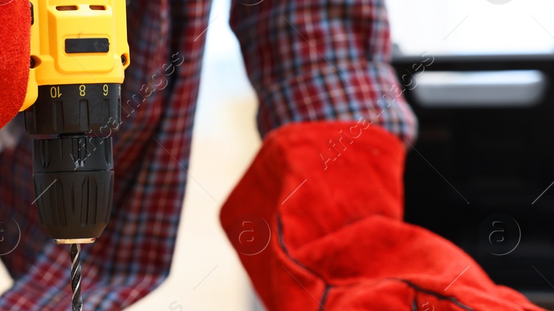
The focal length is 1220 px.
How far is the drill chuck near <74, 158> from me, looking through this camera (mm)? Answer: Roughly 540 millimeters
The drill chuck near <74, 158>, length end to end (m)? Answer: Roughly 0.070 meters
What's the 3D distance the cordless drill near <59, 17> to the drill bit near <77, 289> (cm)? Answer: Roughly 12.6 centimeters
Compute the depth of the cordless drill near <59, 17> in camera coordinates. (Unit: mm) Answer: Roughly 530 millimeters
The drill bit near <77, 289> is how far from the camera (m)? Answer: Roughly 0.558 meters
